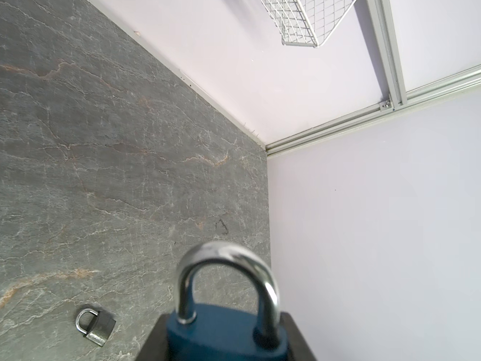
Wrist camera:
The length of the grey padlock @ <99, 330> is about 1.9 inches.
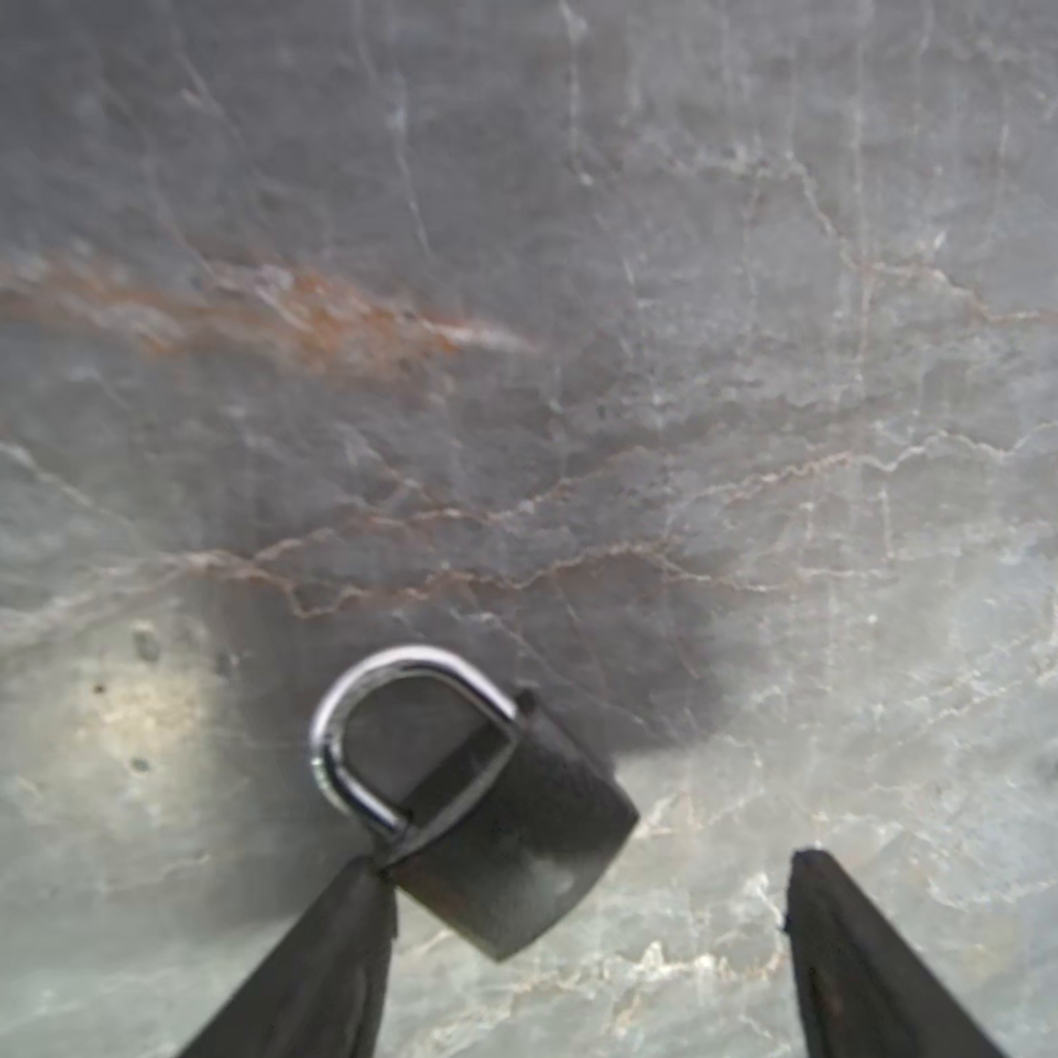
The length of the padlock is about 1.9 inches.
